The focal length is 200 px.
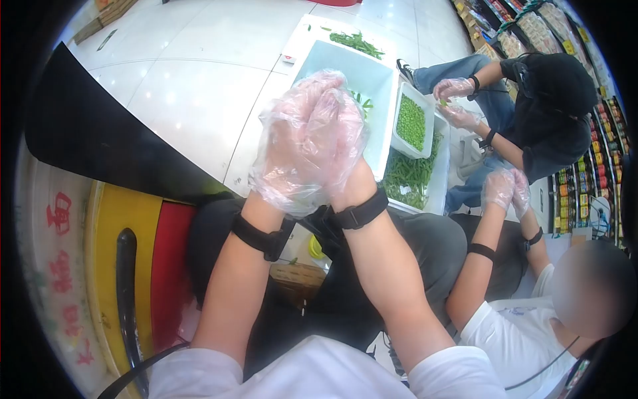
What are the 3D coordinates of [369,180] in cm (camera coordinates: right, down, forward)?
(4.8, -2.2, 22.0)

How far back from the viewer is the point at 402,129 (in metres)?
0.728

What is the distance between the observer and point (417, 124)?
2.454 ft

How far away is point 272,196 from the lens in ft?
0.615

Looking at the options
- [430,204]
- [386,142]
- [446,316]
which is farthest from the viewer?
[430,204]

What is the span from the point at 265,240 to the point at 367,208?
0.390 ft

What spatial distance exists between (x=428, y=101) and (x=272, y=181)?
86.8 centimetres

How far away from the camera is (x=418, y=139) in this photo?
74.6 cm

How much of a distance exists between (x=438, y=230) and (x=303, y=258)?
55.5 cm

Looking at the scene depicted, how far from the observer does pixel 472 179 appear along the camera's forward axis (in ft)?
2.191

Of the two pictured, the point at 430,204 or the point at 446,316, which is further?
the point at 430,204

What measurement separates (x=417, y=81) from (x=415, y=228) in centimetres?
87.8

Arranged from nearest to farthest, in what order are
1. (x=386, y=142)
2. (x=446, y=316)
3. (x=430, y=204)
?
(x=446, y=316) → (x=386, y=142) → (x=430, y=204)

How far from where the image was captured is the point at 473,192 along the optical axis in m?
0.632

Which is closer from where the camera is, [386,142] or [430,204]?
[386,142]

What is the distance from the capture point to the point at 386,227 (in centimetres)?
23.2

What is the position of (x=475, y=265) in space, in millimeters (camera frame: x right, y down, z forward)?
(300, 129, 310)

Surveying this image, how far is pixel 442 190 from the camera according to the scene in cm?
79.4

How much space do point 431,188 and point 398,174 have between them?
18.6cm

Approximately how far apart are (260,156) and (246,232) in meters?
0.085

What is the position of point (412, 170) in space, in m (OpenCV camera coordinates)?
(0.392, -0.136, 0.859)

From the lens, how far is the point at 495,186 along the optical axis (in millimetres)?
352
